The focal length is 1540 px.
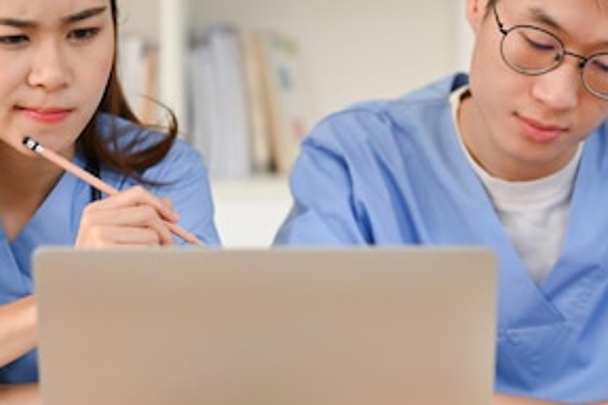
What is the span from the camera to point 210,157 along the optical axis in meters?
2.86

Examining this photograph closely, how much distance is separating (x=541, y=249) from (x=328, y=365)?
82 centimetres

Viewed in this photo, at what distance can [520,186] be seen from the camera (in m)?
1.88

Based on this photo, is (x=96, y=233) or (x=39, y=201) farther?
(x=39, y=201)

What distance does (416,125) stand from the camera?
191cm

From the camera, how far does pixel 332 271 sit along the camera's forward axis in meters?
1.08

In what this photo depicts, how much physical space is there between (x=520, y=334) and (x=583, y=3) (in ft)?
1.32

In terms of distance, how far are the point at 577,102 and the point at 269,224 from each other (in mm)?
1162

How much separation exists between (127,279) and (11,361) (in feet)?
1.83

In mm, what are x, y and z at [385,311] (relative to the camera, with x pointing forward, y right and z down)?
(1092, 57, 77)

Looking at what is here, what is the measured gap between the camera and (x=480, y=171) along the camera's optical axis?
6.19ft

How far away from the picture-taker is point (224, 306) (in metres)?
1.09

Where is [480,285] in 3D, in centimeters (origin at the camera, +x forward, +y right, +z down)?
(109, 12, 6)

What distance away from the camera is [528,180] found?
1.88 meters

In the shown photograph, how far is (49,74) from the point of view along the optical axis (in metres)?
1.66

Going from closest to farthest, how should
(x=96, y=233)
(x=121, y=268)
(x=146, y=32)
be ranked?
1. (x=121, y=268)
2. (x=96, y=233)
3. (x=146, y=32)

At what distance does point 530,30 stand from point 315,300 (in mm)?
698

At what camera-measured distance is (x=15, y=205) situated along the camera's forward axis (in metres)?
1.85

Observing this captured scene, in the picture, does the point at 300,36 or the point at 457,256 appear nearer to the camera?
the point at 457,256

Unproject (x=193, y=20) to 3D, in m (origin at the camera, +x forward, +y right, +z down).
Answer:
(3.00, -0.22, -0.36)

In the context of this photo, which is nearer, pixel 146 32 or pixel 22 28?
pixel 22 28

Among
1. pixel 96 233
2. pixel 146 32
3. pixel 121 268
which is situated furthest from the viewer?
pixel 146 32

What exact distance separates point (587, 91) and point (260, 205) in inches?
45.6
